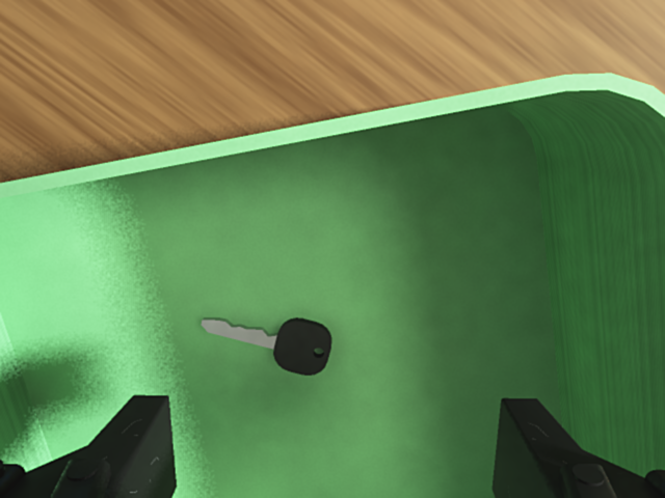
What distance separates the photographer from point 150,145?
18.2 centimetres

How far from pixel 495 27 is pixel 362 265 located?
0.291 feet

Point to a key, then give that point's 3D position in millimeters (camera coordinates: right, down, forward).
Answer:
(284,343), at (-17, 34, 191)

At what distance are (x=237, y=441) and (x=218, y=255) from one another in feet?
0.245

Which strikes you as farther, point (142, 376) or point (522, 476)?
point (142, 376)

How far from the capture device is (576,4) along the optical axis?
0.166 metres

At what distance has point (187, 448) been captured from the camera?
207 mm

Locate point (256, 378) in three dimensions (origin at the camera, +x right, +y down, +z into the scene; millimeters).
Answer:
(-29, 49, 199)

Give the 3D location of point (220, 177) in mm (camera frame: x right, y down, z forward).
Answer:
(-38, -24, 181)

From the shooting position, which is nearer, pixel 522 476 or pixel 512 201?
pixel 522 476

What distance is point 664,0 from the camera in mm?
165

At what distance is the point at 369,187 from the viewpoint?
17.9 centimetres

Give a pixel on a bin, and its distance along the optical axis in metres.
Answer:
[368, 252], 0.185 metres

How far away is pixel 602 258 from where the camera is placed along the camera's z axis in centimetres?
13.7

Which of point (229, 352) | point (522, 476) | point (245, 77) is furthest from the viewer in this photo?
point (229, 352)

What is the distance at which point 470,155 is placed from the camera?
0.176 meters

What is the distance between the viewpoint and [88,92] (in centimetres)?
17.9
